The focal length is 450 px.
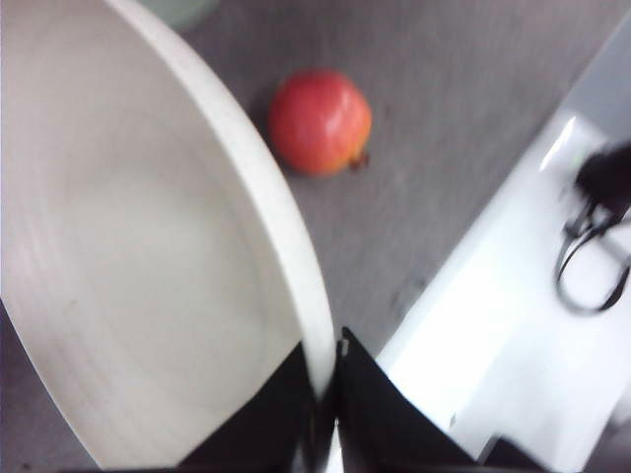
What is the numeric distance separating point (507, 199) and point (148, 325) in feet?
1.143

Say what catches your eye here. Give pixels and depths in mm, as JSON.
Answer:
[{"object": "white plate", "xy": [129, 256], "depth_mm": 175}, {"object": "pomegranate", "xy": [320, 122], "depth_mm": 328}]

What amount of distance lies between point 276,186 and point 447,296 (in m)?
0.337

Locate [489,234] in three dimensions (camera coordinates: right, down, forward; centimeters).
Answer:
(14.9, -0.2, 41.5)

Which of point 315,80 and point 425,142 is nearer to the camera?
point 315,80

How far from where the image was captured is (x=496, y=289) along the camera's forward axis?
40.6 centimetres

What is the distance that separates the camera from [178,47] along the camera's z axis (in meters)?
0.087

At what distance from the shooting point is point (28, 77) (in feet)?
0.490

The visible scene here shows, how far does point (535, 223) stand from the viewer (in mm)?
426

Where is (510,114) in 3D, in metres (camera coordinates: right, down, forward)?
(0.179, -0.119, 0.441)

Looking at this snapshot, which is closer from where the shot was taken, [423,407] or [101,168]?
[101,168]

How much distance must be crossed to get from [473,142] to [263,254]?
347 mm

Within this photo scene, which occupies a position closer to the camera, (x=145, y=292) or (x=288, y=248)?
(x=288, y=248)

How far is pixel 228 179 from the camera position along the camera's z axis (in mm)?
128

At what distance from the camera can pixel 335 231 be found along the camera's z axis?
38.6 centimetres

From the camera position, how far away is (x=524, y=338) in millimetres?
403

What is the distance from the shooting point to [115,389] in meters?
0.201

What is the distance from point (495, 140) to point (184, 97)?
0.375 m
